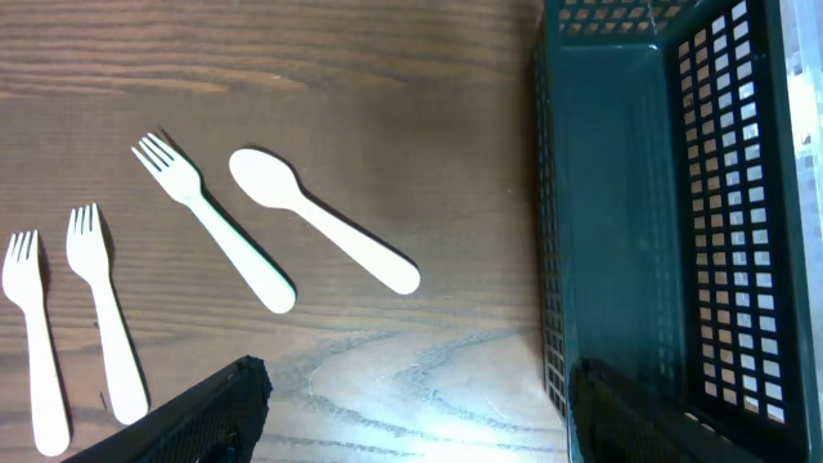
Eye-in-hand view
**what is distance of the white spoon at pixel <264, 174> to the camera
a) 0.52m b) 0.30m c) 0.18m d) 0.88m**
b) 0.30m

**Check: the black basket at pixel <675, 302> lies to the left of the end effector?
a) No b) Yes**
a) No

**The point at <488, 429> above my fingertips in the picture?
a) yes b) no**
b) no

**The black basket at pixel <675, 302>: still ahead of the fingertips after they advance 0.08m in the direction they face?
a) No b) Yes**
b) Yes

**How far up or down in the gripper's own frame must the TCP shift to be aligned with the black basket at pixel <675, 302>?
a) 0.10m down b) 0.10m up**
a) 0.10m down

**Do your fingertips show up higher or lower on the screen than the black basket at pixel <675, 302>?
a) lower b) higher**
a) lower

